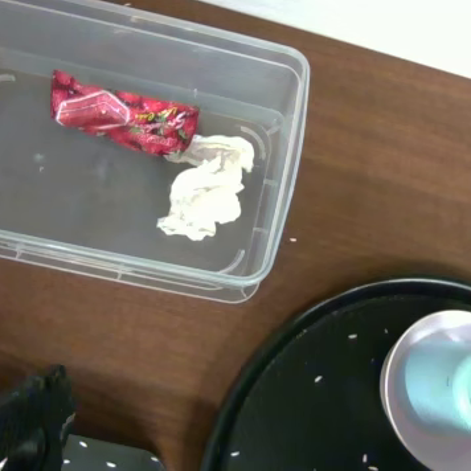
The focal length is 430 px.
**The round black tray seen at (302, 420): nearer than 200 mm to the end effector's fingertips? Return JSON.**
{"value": false}

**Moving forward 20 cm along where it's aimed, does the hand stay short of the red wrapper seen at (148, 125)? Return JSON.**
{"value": true}

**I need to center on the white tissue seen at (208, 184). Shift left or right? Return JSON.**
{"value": "left"}

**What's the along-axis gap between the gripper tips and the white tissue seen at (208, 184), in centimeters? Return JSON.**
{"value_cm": 27.4}

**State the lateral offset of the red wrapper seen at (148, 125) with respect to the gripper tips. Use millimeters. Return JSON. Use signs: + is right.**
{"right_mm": -121}

